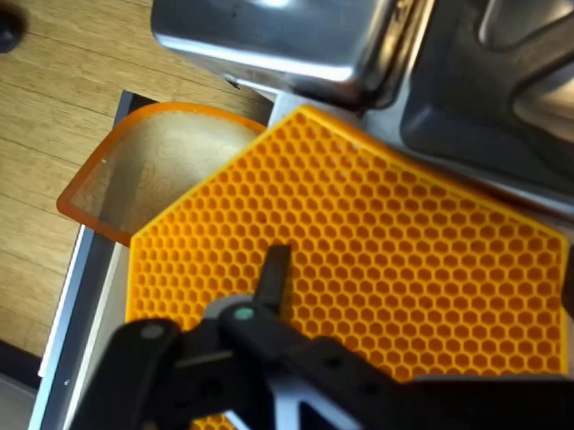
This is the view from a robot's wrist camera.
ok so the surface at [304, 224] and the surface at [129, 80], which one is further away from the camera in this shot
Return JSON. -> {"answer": "surface at [129, 80]"}
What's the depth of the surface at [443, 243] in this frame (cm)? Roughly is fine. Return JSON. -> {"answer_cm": 16}
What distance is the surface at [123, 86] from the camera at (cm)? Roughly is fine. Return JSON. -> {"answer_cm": 121}
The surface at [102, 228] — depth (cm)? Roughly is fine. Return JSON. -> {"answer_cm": 81}
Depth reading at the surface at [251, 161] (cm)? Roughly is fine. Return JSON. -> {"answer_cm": 18}
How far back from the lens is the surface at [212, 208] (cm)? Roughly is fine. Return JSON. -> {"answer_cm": 19}
